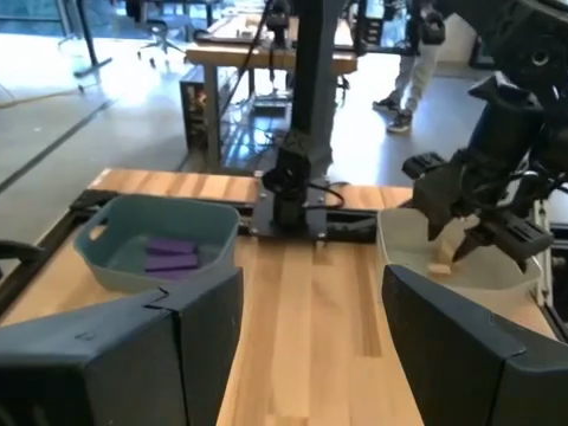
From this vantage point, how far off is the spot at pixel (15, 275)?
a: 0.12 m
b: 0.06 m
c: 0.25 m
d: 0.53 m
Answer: d
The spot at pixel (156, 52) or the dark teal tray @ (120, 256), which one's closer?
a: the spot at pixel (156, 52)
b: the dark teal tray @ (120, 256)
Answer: b
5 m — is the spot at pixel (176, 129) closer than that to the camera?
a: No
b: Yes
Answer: b
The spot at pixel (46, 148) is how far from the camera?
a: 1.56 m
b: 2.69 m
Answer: b
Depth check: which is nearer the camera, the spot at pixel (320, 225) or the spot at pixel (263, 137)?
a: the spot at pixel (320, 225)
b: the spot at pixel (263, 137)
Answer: a
